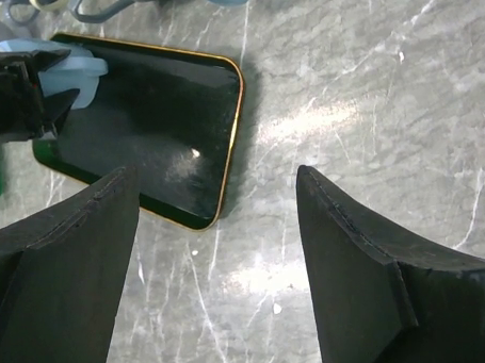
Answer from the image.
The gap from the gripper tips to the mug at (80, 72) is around 39cm.
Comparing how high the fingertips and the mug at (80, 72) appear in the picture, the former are lower.
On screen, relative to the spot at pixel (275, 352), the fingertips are higher.
